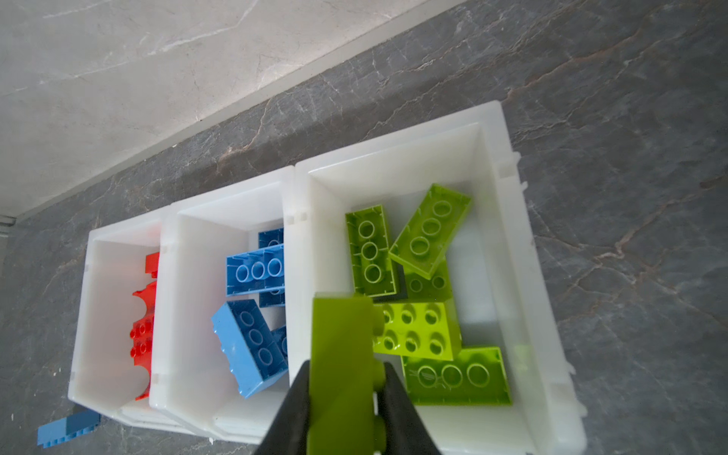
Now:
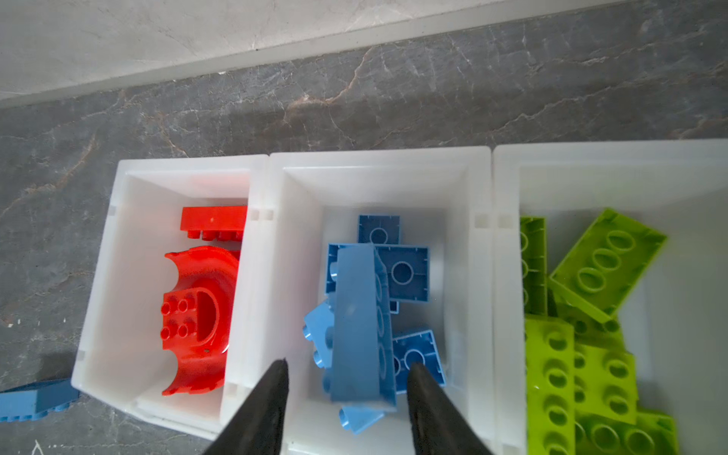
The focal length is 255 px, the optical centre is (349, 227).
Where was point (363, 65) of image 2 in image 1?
[266, 114]
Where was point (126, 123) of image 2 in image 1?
[117, 200]
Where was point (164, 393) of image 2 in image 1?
[137, 398]
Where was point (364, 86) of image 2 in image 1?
[267, 130]
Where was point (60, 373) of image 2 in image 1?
hidden
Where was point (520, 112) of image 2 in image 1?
[377, 120]
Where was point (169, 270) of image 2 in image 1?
[138, 304]
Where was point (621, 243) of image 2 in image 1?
[444, 210]
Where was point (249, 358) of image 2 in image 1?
[163, 352]
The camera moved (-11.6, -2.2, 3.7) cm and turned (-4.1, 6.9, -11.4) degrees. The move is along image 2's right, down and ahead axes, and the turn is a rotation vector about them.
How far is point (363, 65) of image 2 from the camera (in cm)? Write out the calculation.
In image 1: (266, 114)
Lens distortion: small, but non-square pixels can throw off triangulation
Depth by eye ~ 23.8 cm
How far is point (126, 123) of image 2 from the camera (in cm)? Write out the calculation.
In image 1: (117, 200)
Lens distortion: small
Corrected for the turn = (117, 200) rotated by (4.1, -6.9, 11.4) degrees = (63, 121)
Disparity in x = 63 - 126 = -63 px
Pixels from centre = 63 - 349 = -286 px
Depth = (focal length * move right - pixels from centre * move ahead) / disparity = (255 * (-11.6) - (-286) * 3.7) / (-63) = (-2958 - (-1058.2)) / (-63) = -1899.8 / (-63) = 30.2 cm
